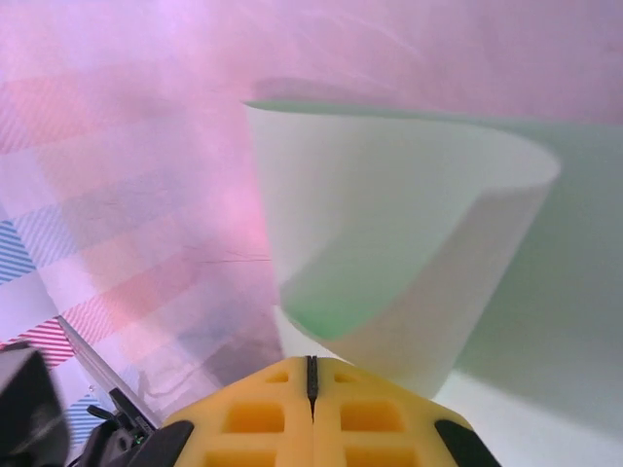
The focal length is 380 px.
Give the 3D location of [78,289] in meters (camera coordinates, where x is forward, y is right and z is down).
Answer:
(0.378, -0.227, 0.054)

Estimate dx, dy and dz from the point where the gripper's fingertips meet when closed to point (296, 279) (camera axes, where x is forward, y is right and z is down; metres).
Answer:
(0.028, -0.005, -0.021)

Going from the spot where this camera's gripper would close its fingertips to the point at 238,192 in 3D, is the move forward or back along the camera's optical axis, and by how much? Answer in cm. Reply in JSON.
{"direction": "forward", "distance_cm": 2.9}

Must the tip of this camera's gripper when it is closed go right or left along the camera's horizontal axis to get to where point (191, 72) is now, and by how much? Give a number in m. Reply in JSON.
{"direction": "left", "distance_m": 0.036}

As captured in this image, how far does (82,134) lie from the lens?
0.633 feet

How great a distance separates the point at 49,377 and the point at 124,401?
40.1 centimetres

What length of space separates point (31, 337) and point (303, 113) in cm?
68.5

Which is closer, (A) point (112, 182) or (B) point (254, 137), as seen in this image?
(B) point (254, 137)

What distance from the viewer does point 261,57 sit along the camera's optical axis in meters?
0.091

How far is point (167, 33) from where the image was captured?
0.111m

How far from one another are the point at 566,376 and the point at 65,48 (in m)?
0.208

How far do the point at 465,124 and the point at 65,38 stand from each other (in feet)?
0.559

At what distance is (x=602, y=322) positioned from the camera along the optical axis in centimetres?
6.5

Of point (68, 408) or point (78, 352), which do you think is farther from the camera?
point (68, 408)

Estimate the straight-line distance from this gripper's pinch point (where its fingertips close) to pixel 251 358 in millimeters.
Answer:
82

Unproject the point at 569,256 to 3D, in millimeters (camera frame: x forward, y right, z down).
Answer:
(64, 44, 4)

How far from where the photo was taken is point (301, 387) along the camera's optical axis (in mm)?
74

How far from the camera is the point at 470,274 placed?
7.8cm

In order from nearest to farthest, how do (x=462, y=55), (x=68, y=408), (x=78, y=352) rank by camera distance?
(x=462, y=55), (x=78, y=352), (x=68, y=408)

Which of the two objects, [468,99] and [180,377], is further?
[180,377]

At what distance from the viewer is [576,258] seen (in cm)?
6.3

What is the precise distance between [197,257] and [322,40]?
0.109m

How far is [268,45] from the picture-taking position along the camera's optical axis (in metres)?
0.088

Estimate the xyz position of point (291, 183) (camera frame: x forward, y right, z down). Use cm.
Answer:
(10.3, -0.4, -1.4)

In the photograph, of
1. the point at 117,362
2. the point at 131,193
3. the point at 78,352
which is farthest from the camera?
the point at 78,352

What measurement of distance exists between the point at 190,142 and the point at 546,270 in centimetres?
10.8

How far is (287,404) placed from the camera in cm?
6.8
